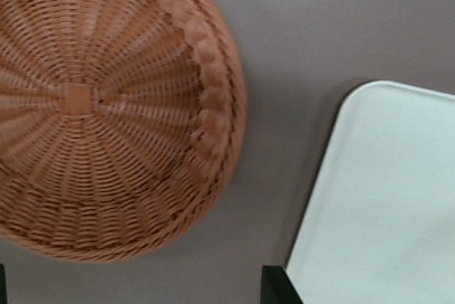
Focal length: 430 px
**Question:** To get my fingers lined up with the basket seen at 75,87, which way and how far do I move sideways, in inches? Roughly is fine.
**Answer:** 3 left

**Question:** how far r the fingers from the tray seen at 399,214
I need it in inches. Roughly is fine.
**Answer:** 13

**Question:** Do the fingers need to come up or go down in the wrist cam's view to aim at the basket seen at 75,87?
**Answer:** up

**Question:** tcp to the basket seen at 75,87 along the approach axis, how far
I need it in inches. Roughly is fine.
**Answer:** 10

